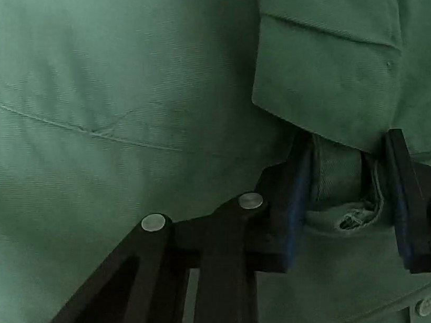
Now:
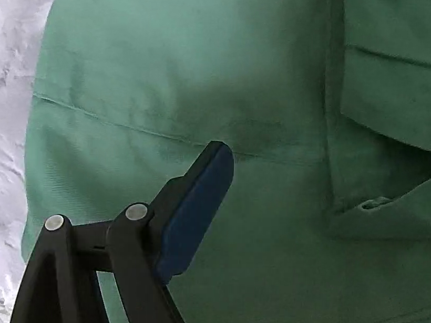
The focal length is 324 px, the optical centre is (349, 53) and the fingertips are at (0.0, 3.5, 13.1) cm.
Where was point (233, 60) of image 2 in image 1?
[140, 31]
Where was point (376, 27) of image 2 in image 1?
out of view
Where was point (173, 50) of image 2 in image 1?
[73, 18]
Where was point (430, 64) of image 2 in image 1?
[368, 42]
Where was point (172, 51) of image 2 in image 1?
[72, 19]
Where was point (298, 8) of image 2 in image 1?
out of view
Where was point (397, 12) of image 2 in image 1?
out of view
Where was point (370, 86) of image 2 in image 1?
[292, 67]
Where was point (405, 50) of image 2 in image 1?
[338, 23]
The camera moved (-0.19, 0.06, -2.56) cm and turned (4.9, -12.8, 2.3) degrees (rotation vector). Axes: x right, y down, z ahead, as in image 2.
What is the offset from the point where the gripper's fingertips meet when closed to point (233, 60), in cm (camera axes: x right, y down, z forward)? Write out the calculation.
Same point in image 1: (140, 31)
Lens distortion: too large to triangulate
Depth ≈ 14.4 cm
Right of the camera ≈ -5.4 cm
Down from the camera ≈ 0.3 cm
Offset = (right, down, depth) − fingertips = (-5.4, 0.3, 14.4) − (0.0, 3.5, 13.1) = (-5.4, -3.2, 1.3) cm
Would closing now pinch that exact spot? no
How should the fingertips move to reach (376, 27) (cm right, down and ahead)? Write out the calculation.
Same point in image 1: out of view, so can't triangulate
Depth ≈ 14.5 cm
Right of the camera = (x − centre x) × depth / focal length = (376 − 349) × 14.5 / 324 = 1.2 cm
Down from the camera = (y − centre y) × depth / focal length = (27 − 53) × 14.5 / 324 = -1.2 cm
Offset = (right, down, depth) − fingertips = (1.2, -1.2, 14.5) − (0.0, 3.5, 13.1) = (1.2, -4.7, 1.4) cm
Would closing now pinch that exact spot? no
